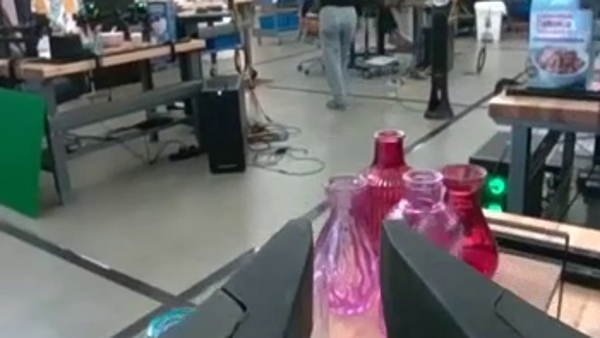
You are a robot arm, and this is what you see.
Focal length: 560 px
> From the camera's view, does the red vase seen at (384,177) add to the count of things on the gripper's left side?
no
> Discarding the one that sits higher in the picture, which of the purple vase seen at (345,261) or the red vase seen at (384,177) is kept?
the purple vase
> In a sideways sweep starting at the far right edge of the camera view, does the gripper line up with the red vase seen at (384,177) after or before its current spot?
before
